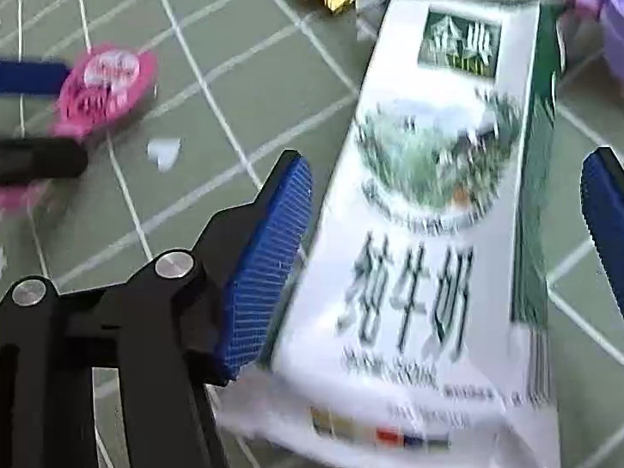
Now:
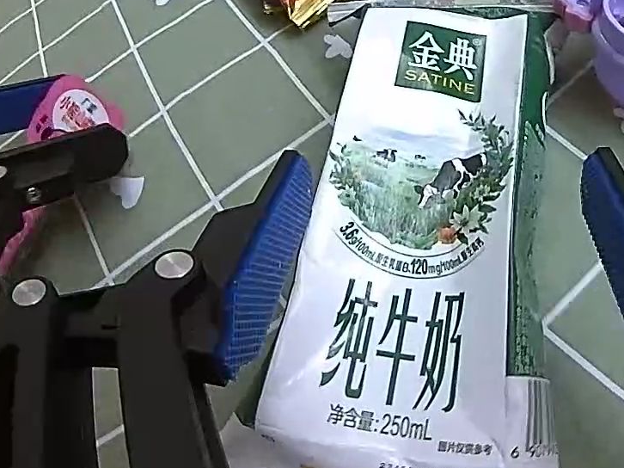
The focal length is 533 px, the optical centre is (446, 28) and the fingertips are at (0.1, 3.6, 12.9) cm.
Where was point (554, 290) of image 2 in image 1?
[557, 252]
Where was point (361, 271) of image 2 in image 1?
[379, 226]
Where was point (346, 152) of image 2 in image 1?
[370, 122]
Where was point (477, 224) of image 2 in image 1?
[488, 189]
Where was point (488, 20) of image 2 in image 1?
[504, 10]
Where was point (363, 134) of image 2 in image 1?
[385, 106]
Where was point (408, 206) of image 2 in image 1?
[425, 171]
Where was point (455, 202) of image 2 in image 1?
[469, 169]
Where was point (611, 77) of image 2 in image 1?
[618, 62]
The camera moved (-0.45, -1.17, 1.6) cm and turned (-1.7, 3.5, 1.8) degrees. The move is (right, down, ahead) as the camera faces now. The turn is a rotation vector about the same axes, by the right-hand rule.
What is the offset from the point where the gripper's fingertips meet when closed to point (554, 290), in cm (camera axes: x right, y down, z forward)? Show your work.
In image 1: (557, 252)
Lens distortion: too large to triangulate
Depth by eye ≈ 13.3 cm
Right of the camera ≈ 3.0 cm
Down from the camera ≈ 7.3 cm
From the fingertips = (right, down, depth) - fingertips = (3.0, 7.3, 13.3) - (0.1, 3.6, 12.9) = (2.9, 3.7, 0.4) cm
Between the fingers? no
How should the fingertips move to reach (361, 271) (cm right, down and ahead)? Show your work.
In image 1: (379, 226)
Lens distortion: too large to triangulate
Depth by eye ≈ 12.3 cm
Right of the camera ≈ -2.2 cm
Down from the camera ≈ 6.1 cm
From the fingertips = (right, down, depth) - fingertips = (-2.2, 6.1, 12.3) - (0.1, 3.6, 12.9) = (-2.3, 2.5, -0.6) cm
Between the fingers? no
